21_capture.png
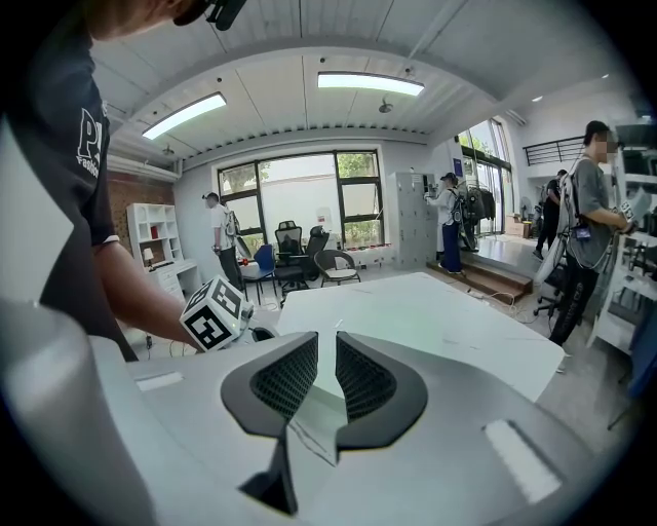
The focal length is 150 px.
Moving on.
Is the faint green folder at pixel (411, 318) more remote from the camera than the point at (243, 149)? No
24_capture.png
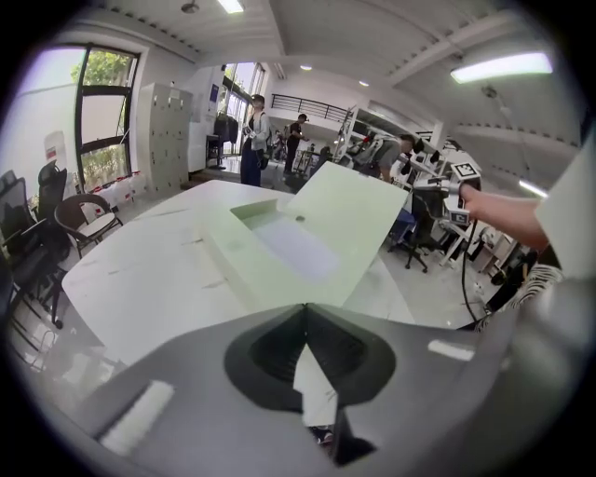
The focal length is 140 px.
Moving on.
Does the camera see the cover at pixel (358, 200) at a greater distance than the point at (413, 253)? No
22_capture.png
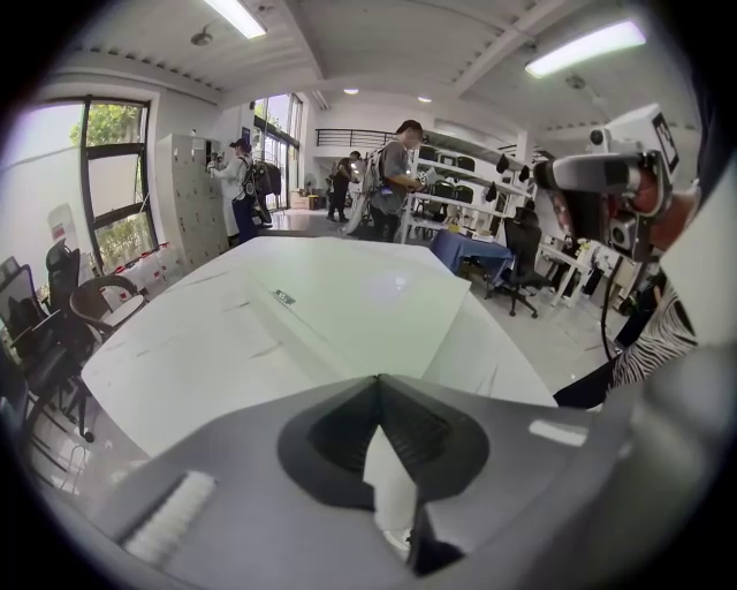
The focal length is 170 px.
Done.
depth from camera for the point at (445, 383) Looks like 0.17 metres.
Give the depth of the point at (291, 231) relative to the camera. About 2.82 metres from the camera.
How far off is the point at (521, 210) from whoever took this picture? 1.30 metres, roughly.
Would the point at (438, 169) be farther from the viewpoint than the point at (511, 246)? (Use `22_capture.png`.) Yes
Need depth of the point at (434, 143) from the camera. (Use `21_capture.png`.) The camera is 2.59 metres from the point at (434, 143).
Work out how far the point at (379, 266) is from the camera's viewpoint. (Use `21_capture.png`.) The camera is 3.08 metres from the point at (379, 266).
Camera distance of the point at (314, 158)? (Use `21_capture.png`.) Around 2.96 metres.
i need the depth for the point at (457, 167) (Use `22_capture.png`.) About 1.88 metres from the camera.
